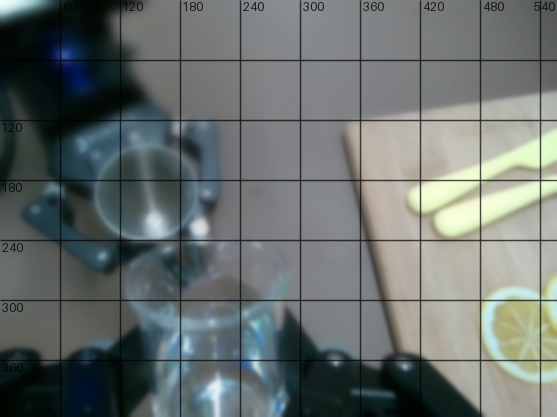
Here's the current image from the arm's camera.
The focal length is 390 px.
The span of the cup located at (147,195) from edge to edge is 4.5 centimeters.
